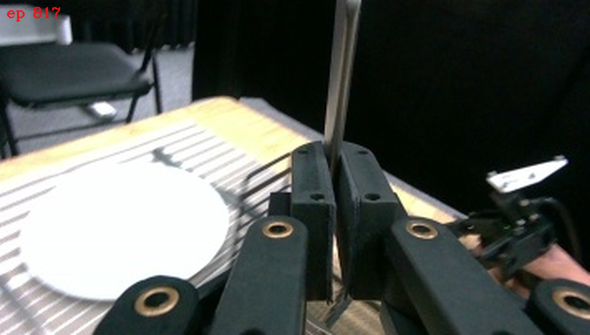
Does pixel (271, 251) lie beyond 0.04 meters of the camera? yes
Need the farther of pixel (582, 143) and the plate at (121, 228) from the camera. Pixel (582, 143).
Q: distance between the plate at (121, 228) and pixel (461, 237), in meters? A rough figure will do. 0.42 meters or so.
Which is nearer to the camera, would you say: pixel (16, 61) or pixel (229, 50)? Closer: pixel (16, 61)
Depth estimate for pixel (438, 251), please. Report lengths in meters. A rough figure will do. I'd say 0.07 meters.
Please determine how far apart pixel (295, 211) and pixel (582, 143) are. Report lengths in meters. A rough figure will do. Best guess: 1.31 meters.
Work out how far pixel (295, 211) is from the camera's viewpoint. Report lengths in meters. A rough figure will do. It's about 0.08 meters away.
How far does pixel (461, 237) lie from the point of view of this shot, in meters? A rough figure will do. I'd say 0.48 meters.
